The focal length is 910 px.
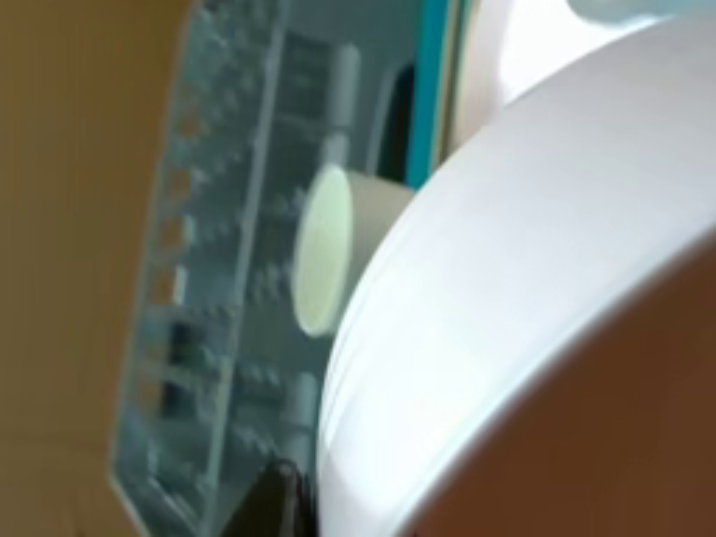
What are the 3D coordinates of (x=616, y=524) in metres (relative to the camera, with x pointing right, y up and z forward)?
(0.038, -0.037, 0.140)

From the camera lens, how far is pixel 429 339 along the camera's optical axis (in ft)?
0.257

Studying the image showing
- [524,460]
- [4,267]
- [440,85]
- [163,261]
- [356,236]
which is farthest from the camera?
[4,267]

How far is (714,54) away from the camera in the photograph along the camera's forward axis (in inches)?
3.14

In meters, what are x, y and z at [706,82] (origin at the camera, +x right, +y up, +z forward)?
(0.029, 0.015, 0.075)

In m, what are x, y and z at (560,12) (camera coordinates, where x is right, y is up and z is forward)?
(0.092, 0.117, 0.410)

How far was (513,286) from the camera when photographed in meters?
0.071

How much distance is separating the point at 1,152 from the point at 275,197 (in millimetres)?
675

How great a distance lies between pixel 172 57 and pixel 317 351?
733mm

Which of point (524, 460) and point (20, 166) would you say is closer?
point (524, 460)

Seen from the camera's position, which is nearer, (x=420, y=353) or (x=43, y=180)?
(x=420, y=353)

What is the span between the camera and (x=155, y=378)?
93.5cm

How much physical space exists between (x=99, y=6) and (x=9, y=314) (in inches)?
15.38

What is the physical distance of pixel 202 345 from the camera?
2.947 ft

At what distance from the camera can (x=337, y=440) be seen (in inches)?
3.44

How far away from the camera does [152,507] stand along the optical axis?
0.726 metres

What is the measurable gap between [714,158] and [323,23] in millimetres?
471

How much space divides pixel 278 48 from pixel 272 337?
16.2 cm

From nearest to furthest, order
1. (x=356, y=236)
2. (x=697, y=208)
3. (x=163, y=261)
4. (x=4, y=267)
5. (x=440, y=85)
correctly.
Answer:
1. (x=697, y=208)
2. (x=356, y=236)
3. (x=440, y=85)
4. (x=163, y=261)
5. (x=4, y=267)

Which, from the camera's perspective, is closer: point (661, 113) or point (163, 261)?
point (661, 113)

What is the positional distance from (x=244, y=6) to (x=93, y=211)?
357mm

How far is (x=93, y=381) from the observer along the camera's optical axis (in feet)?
3.584

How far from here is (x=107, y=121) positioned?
3.608ft
